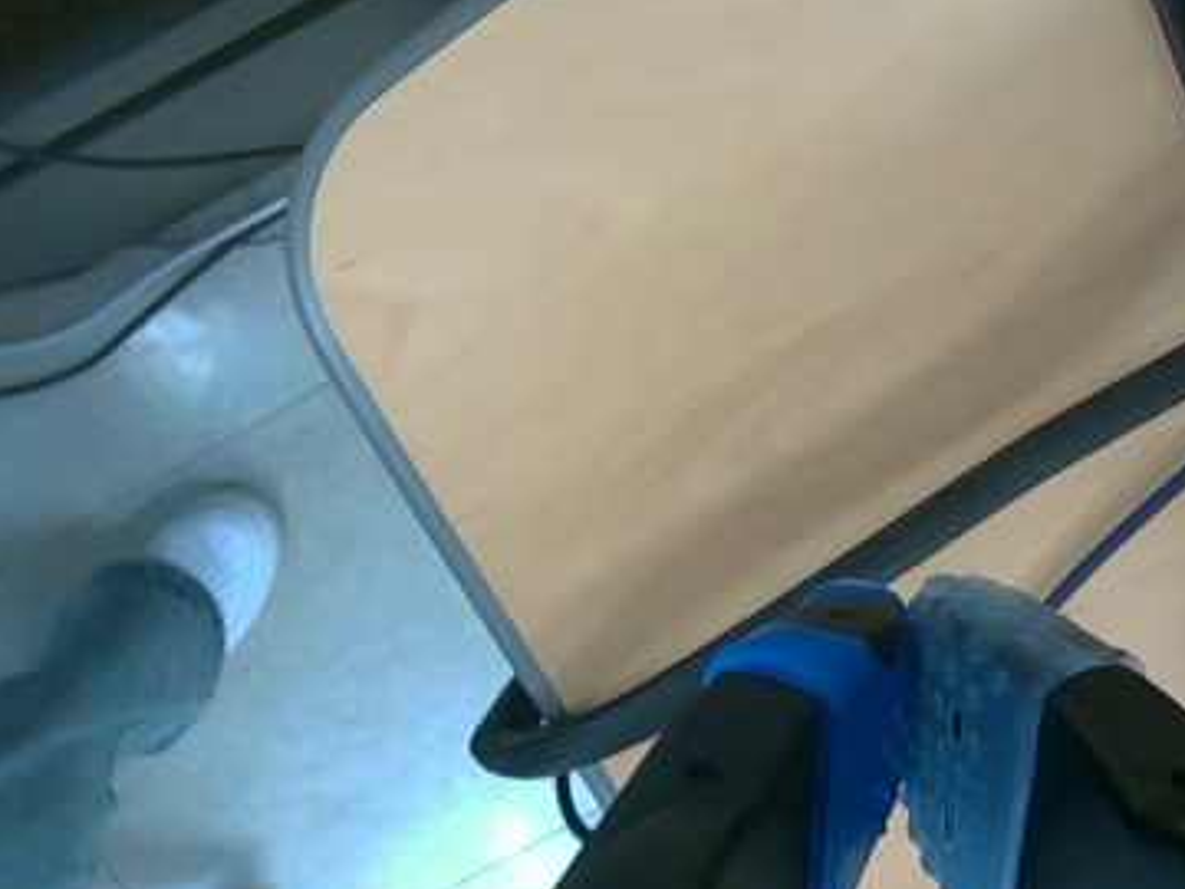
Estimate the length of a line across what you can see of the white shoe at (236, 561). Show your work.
Physical size ≈ 9.8 cm
Edge pixels: (185, 502), (265, 595)
Size in the image = √((265 − 185)² + (595 − 502)²) = 123 px
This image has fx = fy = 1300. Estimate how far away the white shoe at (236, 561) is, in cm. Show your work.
Depth = focal length × physical size ÷ size in the image = 1300 × 9.8 ÷ 123 = 103.6 cm
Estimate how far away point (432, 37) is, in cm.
33.0
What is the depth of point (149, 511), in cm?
106.8
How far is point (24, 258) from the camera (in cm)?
76.8
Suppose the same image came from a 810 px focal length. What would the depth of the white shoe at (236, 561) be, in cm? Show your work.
Depth = focal length × physical size ÷ size in the image = 810 × 9.8 ÷ 123 = 64.5 cm
